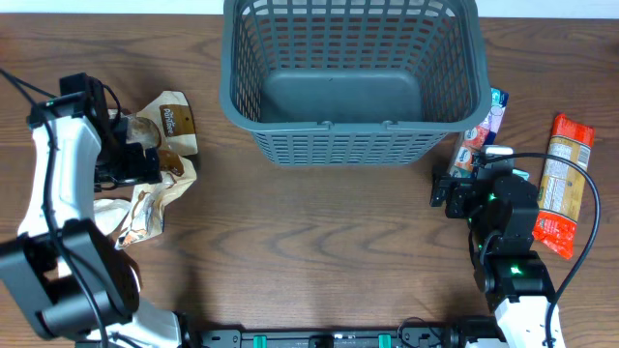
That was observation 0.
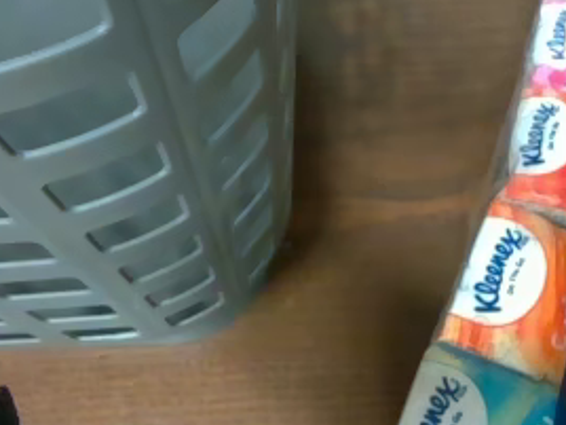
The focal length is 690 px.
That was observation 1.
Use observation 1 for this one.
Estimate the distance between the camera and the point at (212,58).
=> 13.2 cm.
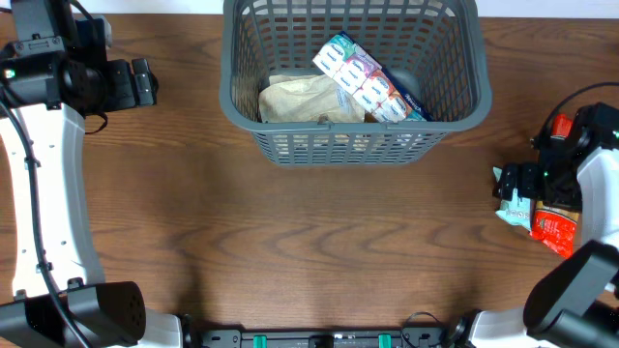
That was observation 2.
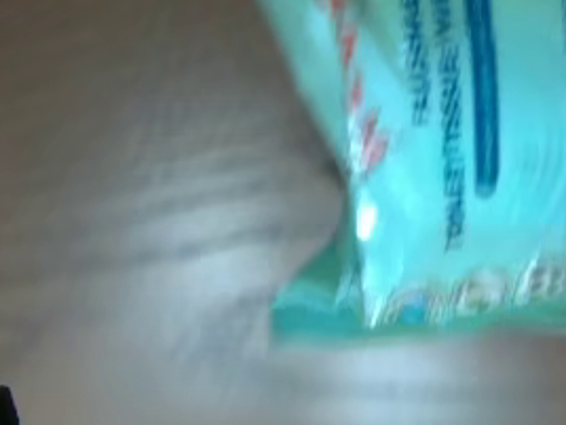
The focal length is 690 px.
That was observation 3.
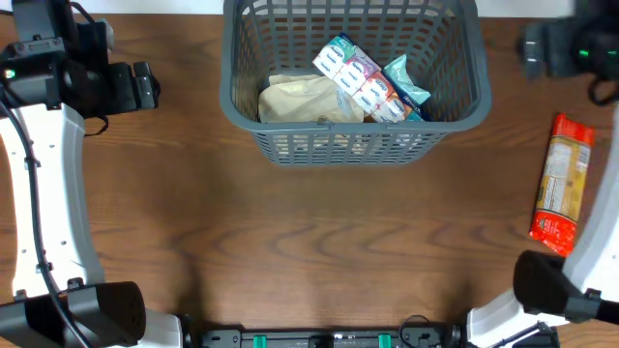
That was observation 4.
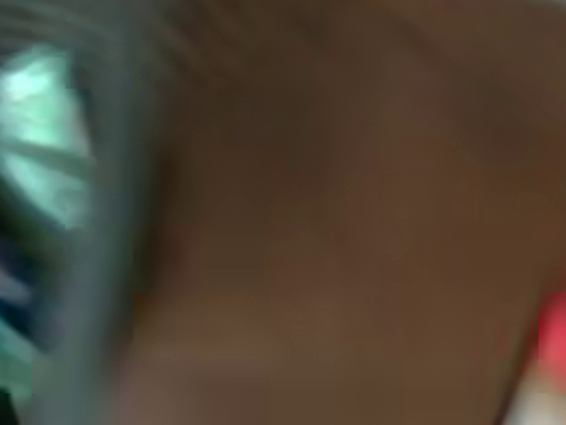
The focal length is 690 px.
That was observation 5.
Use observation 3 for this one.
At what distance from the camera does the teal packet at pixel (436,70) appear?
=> 13.0 cm.
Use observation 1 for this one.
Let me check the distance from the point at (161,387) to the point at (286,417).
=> 4.9 cm.
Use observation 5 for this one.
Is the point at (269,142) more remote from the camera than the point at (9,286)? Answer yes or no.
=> Yes.
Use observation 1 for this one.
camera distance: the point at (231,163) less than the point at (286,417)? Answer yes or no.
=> Yes.
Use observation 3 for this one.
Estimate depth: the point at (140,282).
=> 21.0 cm.
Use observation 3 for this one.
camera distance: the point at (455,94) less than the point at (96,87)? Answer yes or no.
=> Yes.
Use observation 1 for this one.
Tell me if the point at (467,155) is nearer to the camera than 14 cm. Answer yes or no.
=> No.
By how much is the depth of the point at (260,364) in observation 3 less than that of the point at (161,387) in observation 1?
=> 5.2 cm.
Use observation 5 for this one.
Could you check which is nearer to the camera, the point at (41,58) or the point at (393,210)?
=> The point at (41,58).
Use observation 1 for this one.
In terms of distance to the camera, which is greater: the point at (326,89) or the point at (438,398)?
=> The point at (326,89).
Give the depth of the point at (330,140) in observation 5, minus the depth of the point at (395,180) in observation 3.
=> 39.1 cm.
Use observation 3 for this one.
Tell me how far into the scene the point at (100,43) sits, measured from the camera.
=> 18.2 cm.
